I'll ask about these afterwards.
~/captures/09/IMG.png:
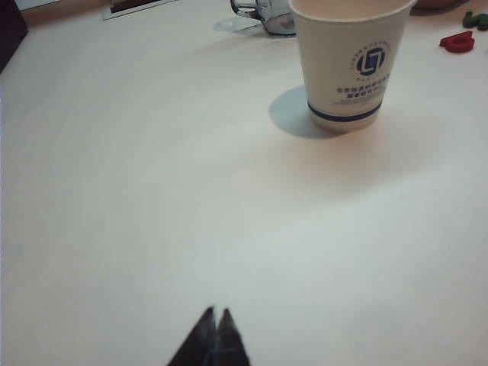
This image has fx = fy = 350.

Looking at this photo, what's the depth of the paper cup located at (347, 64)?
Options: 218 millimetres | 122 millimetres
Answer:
218 millimetres
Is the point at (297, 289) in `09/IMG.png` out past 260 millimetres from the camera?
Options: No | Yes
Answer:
No
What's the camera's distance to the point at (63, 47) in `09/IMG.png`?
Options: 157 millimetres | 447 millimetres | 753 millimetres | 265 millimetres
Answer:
447 millimetres
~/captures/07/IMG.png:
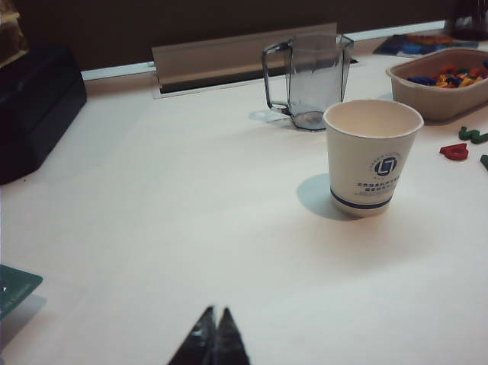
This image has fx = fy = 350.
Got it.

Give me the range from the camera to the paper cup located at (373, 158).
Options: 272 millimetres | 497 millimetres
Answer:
272 millimetres
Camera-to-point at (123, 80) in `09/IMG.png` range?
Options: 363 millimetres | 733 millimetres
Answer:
363 millimetres
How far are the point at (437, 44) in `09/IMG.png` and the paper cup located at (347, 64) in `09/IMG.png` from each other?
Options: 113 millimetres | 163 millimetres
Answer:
163 millimetres
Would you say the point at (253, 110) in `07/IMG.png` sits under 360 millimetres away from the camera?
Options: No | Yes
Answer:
No
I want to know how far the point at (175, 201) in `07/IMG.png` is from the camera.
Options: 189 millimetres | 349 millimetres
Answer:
349 millimetres
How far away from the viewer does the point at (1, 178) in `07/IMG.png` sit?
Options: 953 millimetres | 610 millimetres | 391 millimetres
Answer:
391 millimetres
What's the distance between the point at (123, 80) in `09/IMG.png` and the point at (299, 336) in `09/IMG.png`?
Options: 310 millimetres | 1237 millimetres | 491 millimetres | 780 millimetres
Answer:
310 millimetres
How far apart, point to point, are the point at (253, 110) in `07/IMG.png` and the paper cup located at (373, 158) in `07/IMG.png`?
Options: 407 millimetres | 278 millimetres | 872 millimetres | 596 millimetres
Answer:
278 millimetres
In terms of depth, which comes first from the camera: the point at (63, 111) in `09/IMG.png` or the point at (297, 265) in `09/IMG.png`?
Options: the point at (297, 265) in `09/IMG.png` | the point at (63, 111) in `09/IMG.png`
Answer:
the point at (297, 265) in `09/IMG.png`
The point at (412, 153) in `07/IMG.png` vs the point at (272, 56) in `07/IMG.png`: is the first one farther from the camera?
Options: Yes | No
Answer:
No
